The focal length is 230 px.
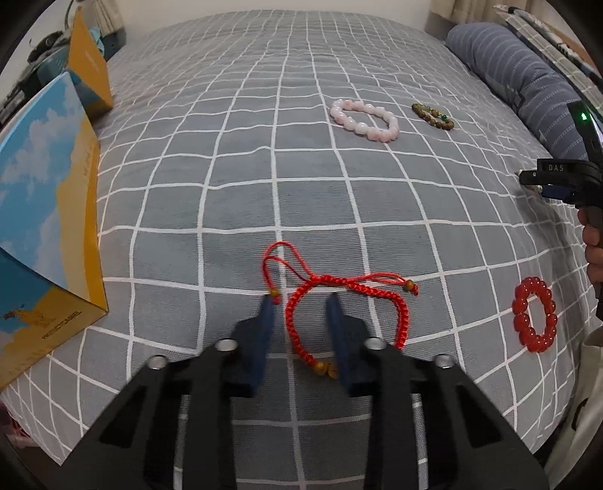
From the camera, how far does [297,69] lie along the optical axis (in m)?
0.29

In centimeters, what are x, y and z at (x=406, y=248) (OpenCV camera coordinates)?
(6.6, 0.1, 13.3)

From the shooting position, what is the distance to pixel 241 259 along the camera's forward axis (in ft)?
0.41

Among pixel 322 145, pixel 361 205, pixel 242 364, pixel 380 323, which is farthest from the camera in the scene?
pixel 322 145

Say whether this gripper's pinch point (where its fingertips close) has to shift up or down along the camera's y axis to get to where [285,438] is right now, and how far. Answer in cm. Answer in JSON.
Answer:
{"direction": "down", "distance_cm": 5.8}

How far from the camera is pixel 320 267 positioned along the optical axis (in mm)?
127

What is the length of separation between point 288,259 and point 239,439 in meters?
0.10

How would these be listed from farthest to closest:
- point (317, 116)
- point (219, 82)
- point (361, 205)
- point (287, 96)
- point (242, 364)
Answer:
point (219, 82)
point (287, 96)
point (317, 116)
point (361, 205)
point (242, 364)

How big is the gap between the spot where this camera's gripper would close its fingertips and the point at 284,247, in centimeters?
3.6

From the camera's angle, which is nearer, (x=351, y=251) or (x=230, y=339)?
(x=230, y=339)

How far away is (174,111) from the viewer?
20.8 cm

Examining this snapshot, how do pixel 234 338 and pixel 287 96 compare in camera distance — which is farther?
pixel 287 96

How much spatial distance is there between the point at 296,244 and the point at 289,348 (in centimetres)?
5.7

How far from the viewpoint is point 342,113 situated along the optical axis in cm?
18.9

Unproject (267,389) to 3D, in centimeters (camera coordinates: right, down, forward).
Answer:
(-1.6, 6.9, 9.8)

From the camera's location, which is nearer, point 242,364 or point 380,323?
point 242,364

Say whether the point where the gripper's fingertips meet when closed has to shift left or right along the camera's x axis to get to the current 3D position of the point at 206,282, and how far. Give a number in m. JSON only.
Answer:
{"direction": "left", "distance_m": 0.051}

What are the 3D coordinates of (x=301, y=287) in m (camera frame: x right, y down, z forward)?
(0.001, 0.021, 0.122)

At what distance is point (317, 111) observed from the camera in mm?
203

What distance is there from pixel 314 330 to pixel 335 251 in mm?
46

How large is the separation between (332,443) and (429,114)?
351 mm

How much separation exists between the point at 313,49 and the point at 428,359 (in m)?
0.57

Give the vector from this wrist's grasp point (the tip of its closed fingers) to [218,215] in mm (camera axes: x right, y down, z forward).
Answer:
(-51, -55, 7)

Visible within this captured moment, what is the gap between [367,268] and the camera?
12.8 centimetres

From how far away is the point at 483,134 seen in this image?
0.754 ft

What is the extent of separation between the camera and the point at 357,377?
0.212ft

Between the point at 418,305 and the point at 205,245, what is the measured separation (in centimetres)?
12.9
